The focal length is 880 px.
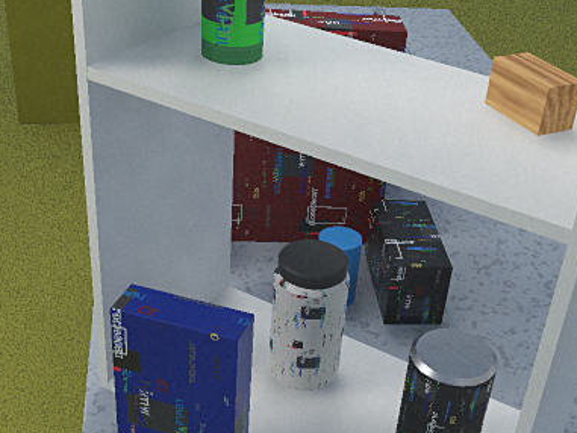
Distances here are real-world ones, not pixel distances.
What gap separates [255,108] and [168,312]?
6.46 inches

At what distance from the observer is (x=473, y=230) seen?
114.1 centimetres

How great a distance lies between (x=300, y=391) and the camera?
841 millimetres

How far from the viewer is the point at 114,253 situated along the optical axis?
2.562 feet

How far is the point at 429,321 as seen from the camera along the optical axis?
95.9 centimetres

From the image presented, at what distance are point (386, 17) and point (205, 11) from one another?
35.7cm

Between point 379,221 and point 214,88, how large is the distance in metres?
0.387

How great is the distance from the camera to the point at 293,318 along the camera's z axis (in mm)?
796

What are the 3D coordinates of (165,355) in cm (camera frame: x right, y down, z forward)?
(-9.2, 10.4, 66.1)

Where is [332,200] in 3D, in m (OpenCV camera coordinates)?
(0.053, -0.019, 1.060)

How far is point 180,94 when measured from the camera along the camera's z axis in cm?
64.2

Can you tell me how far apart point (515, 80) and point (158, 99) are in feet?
0.850

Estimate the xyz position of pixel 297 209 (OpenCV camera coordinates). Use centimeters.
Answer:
(1.1, -0.8, 106.4)

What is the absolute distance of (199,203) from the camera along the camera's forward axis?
875 millimetres

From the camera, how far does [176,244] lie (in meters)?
0.863

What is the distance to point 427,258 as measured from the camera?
0.936m

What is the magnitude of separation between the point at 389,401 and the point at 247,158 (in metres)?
0.342
